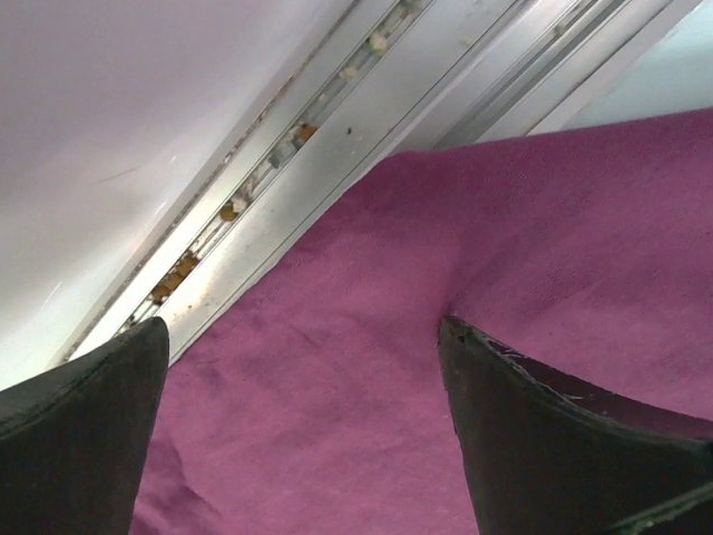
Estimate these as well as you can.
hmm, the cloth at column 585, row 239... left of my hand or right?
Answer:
Right, I think.
